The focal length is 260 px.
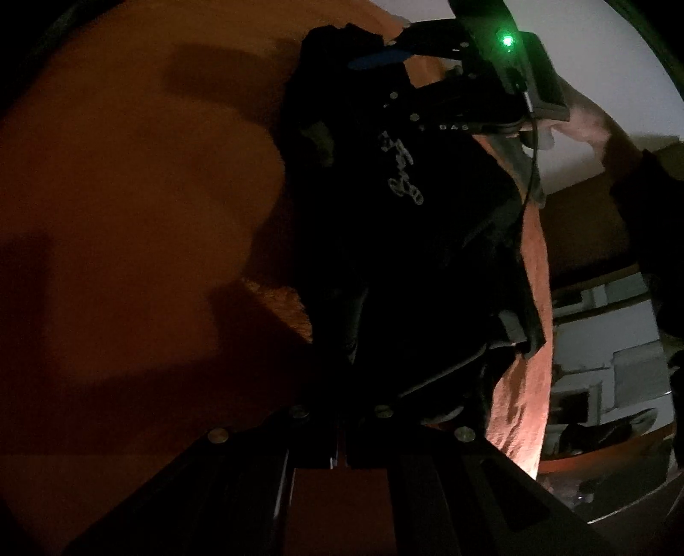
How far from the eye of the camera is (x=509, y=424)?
0.348 metres

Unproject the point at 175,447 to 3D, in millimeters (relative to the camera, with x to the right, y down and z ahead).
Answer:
(-95, 90, 107)

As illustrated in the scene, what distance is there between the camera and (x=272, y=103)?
18.4 centimetres

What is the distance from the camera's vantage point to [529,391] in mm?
428

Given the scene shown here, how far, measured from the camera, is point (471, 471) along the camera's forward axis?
0.156 feet

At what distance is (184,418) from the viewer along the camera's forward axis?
0.116 metres

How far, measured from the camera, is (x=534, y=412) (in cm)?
44.0

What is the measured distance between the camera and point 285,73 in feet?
0.649

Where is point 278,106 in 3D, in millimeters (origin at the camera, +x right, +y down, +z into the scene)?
(-56, -163, 188)

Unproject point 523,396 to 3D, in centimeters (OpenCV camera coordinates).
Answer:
(37.0, 21.5, 40.3)

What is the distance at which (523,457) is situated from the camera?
1.249ft

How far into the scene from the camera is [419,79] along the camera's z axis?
422mm
